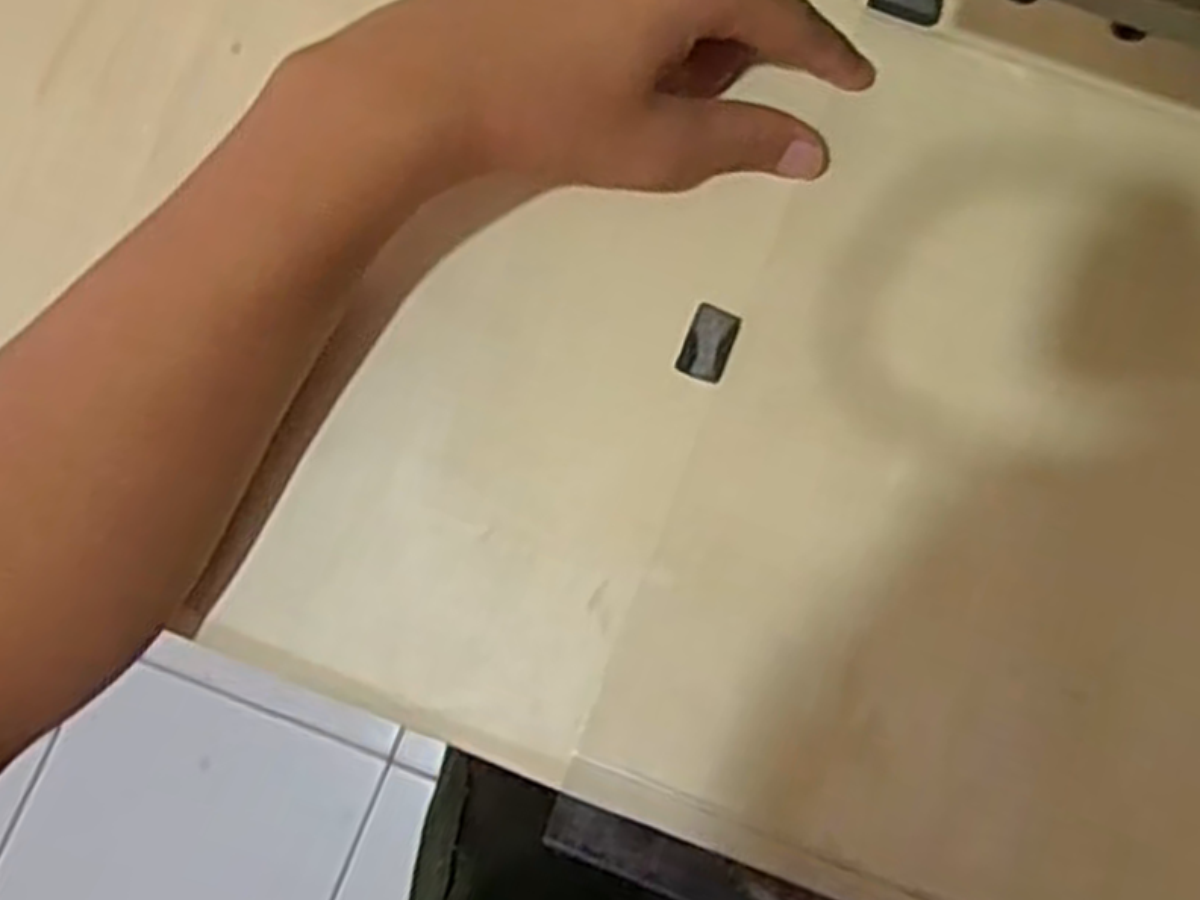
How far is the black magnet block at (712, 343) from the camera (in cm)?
36.8
